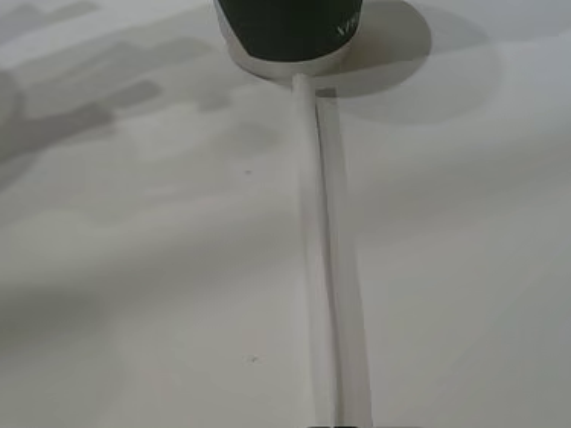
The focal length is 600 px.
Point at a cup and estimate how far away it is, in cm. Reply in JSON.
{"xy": [288, 2], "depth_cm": 23.7}
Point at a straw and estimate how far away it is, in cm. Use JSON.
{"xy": [317, 259], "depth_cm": 22.1}
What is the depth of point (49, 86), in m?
0.278
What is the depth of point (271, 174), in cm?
24.6
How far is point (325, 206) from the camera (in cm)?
23.6
